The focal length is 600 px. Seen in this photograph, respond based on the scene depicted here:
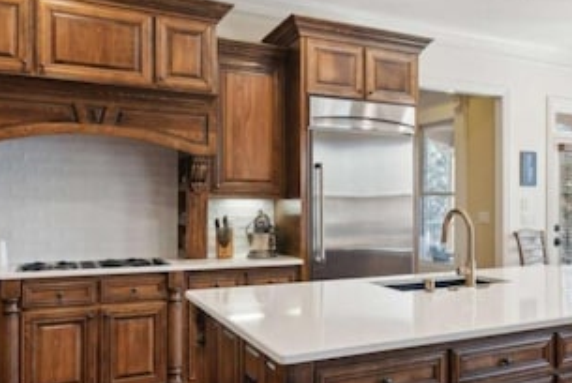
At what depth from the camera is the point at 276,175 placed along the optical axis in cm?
463

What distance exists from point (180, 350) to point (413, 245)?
72.9 inches

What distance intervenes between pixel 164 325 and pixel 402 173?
2024 millimetres

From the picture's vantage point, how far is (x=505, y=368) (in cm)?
201

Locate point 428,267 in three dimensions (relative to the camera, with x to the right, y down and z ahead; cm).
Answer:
(169, 90, 693)

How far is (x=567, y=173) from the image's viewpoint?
6.14 metres

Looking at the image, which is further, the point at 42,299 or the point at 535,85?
the point at 535,85

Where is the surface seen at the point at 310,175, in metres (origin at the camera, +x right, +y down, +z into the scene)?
(0.19, -0.11, 4.37)

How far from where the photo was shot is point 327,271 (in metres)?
4.36

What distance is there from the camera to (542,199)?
19.5 feet

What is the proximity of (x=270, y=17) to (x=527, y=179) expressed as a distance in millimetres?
3014

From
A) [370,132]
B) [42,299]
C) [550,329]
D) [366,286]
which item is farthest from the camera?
[370,132]

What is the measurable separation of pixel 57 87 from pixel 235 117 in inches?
44.4

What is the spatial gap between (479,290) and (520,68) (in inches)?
156

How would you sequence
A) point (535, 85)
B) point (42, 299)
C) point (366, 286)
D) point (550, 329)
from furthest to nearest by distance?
point (535, 85)
point (42, 299)
point (366, 286)
point (550, 329)

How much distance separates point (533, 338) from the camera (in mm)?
2047

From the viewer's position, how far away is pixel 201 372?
2.78m

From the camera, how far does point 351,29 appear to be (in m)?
4.48

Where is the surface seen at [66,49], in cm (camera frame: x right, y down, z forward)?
(-128, -85, 396)

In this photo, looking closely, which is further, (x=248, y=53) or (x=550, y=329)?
(x=248, y=53)

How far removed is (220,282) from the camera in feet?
13.6

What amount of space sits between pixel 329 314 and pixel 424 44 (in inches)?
124

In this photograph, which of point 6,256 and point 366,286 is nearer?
point 366,286
